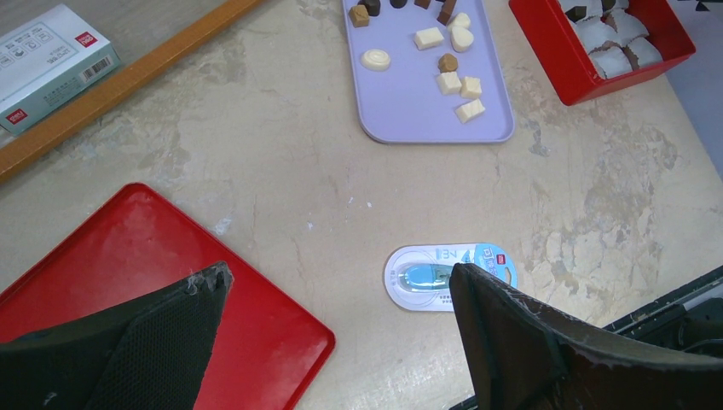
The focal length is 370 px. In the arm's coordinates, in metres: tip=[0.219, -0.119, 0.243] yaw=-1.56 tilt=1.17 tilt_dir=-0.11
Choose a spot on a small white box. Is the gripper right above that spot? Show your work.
Small white box: at (59, 55)
Going straight down, the gripper lands at: (294, 306)
Error right in the image ≈ -0.220 m
Error up in the image ≈ 0.199 m
Image right, in the arm's axes = (cos(yaw), sin(yaw)) = (cos(-1.56), sin(-1.56)) = (0.011, -1.000)
Image up, in the arm's axes = (-sin(yaw), cos(yaw)) = (1.000, 0.011)
Move = error right × image right + error up × image up = -0.220 × (0.011, -1.000) + 0.199 × (1.000, 0.011) = (0.197, 0.222) m
Target = tip + move = (0.219, -0.119) + (0.197, 0.222) = (0.416, 0.103) m
Distance to move = √(0.197² + 0.222²) = 0.297 m
Lined up (within 0.02 m)? 0.297 ≥ 0.02, so no
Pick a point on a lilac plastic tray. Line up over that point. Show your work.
Lilac plastic tray: at (407, 115)
Going straight down, the gripper lands at: (294, 306)
Error right in the image ≈ 0.125 m
Error up in the image ≈ 0.233 m
Image right, in the arm's axes = (cos(yaw), sin(yaw)) = (cos(-1.56), sin(-1.56)) = (0.011, -1.000)
Image up, in the arm's axes = (-sin(yaw), cos(yaw)) = (1.000, 0.011)
Move = error right × image right + error up × image up = 0.125 × (0.011, -1.000) + 0.233 × (1.000, 0.011) = (0.234, -0.122) m
Target = tip + move = (0.219, -0.119) + (0.234, -0.122) = (0.453, -0.241) m
Distance to move = √(0.234² + (-0.122)²) = 0.264 m
Lined up to begin with (within 0.02 m)? 0.264 ≥ 0.02, so no
